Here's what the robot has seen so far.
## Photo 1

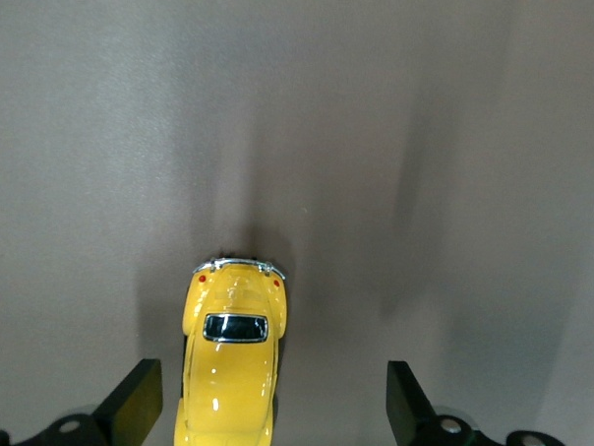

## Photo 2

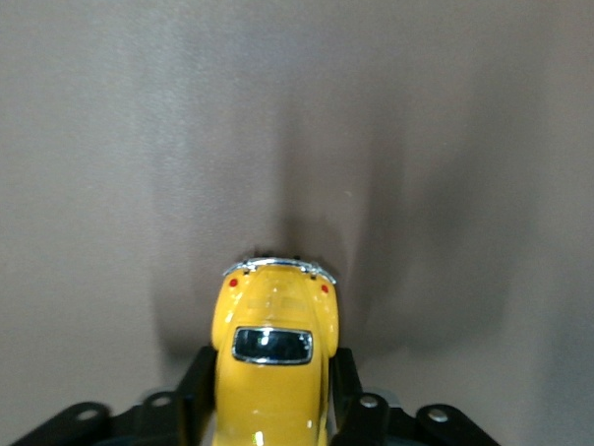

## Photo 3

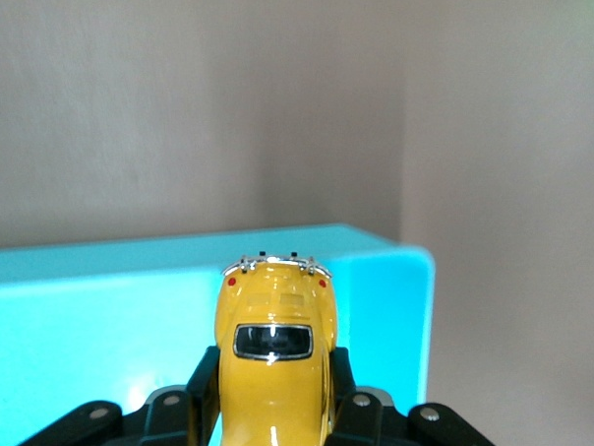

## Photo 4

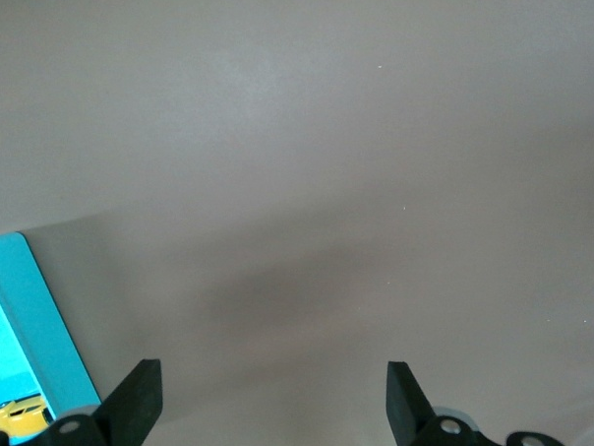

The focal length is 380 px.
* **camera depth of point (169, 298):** 54.2 cm
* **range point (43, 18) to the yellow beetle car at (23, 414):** 50.8 cm
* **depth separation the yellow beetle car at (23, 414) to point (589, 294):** 9.0 cm
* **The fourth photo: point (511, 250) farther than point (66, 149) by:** 8.2 cm
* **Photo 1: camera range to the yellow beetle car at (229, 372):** 15.0 cm
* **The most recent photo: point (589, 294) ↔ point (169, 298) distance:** 65.0 cm
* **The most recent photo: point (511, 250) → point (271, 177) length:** 37.7 cm
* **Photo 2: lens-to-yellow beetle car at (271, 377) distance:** 12.5 cm
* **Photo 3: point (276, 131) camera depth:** 25.5 cm
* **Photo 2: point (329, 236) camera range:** 14.2 cm
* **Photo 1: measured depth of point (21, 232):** 16.1 cm
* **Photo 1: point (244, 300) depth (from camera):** 15.5 cm
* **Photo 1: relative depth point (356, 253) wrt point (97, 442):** 9.0 cm
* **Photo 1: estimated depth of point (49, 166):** 15.6 cm
